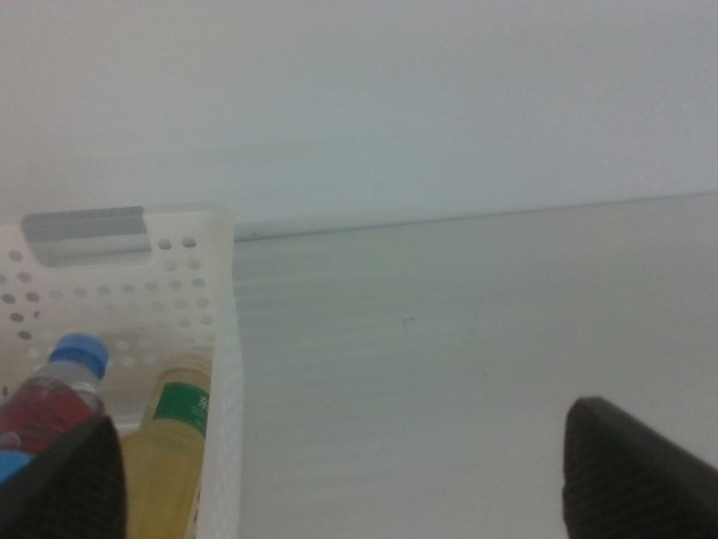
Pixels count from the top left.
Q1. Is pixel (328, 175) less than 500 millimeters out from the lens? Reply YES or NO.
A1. NO

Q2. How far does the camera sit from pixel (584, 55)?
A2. around 546 millimeters

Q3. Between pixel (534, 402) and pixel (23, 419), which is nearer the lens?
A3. pixel (23, 419)

